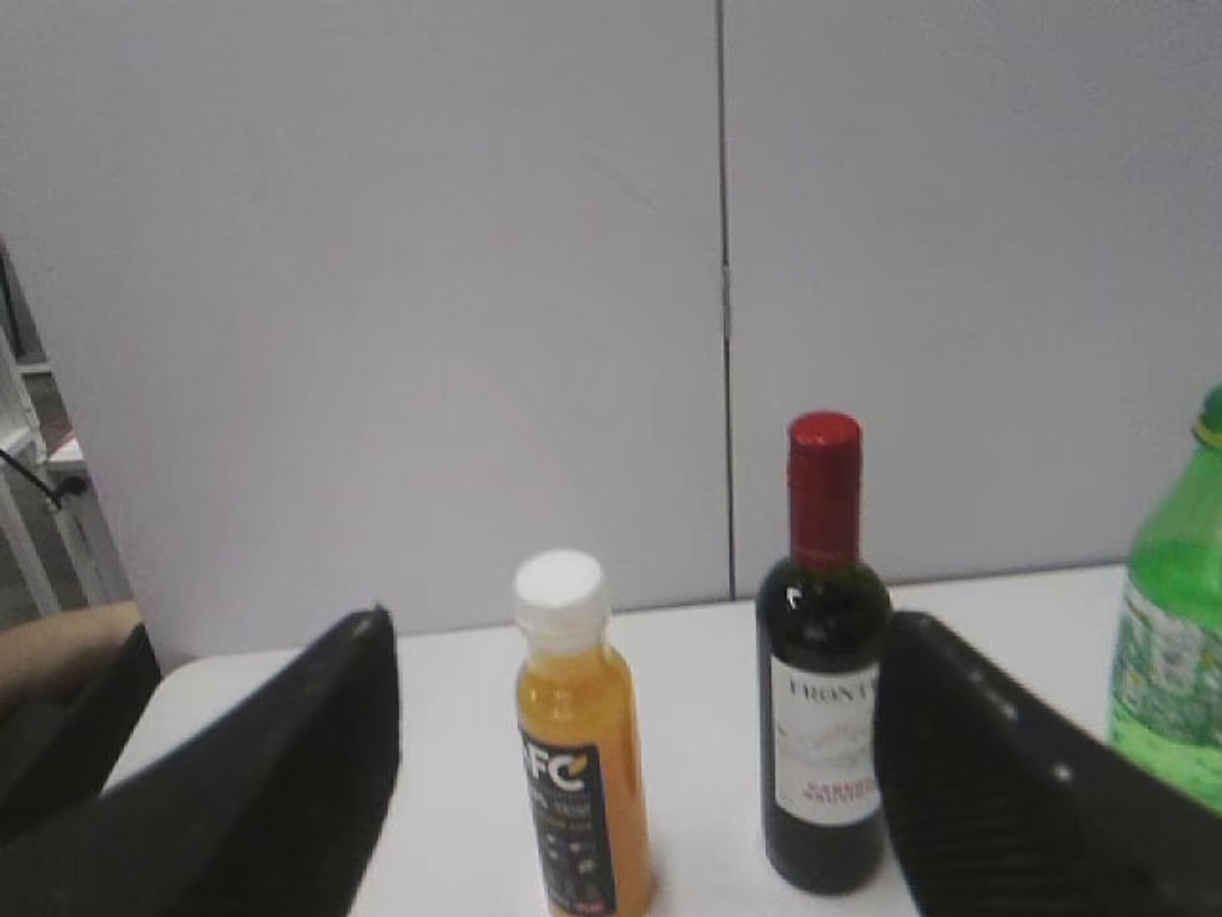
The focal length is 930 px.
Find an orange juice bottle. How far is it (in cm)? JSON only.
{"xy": [581, 736], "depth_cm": 37.7}
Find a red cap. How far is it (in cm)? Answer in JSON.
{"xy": [825, 490], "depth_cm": 35.6}
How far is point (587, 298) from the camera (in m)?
0.57
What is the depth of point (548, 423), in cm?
60.0
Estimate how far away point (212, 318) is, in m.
0.55
